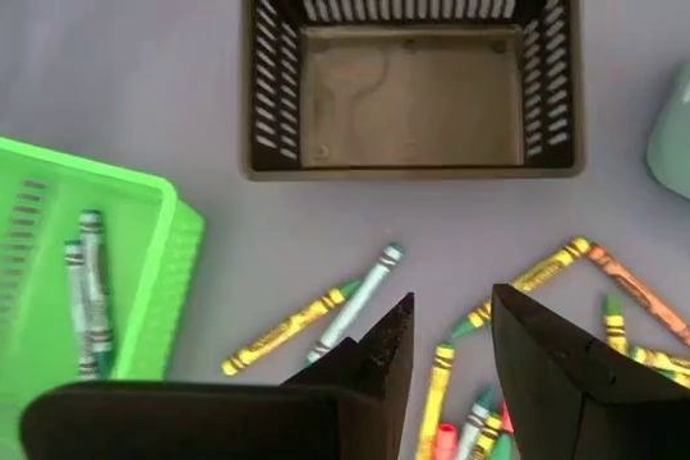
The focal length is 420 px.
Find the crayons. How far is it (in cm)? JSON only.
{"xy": [286, 329], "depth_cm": 23.1}
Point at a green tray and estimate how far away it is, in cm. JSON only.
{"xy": [120, 203], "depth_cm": 23.8}
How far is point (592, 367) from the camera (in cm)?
6.4
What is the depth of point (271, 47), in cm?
20.7
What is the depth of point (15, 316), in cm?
23.4
